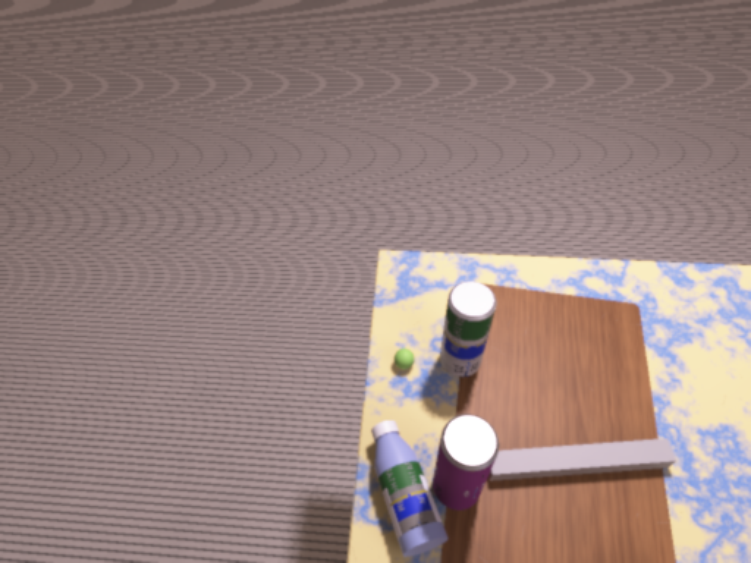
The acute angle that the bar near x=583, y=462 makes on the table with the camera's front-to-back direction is 88°.
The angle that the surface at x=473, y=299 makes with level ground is 0°.
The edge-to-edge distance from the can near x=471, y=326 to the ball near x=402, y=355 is 3.3 cm.
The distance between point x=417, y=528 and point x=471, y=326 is 21.1 cm.
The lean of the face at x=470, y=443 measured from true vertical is 90°.
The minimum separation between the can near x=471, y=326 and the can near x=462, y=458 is 10.7 cm.
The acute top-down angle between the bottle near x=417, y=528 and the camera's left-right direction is 72°.
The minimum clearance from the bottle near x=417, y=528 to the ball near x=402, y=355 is 7.9 cm.
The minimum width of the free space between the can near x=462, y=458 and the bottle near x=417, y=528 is 0.7 cm.
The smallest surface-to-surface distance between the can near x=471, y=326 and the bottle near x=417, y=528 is 10.2 cm.
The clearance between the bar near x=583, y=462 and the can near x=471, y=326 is 10.3 cm.
